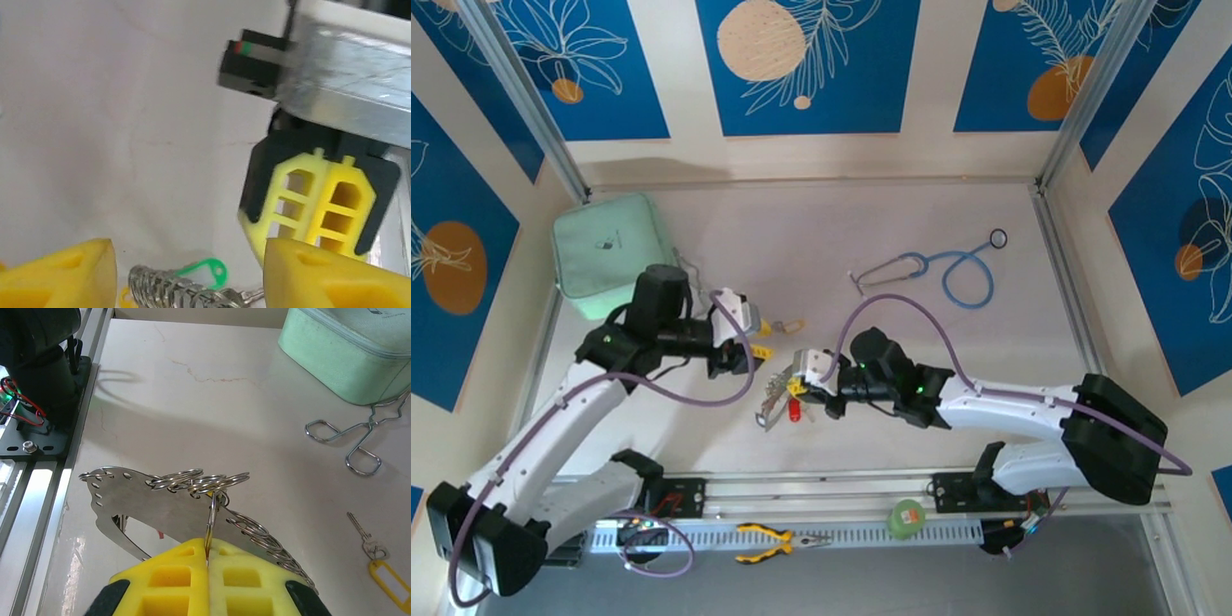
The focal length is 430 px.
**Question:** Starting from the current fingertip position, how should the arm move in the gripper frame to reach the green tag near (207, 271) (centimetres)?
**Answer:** Right: 1.6 cm, then down: 17.7 cm, then forward: 16.0 cm.

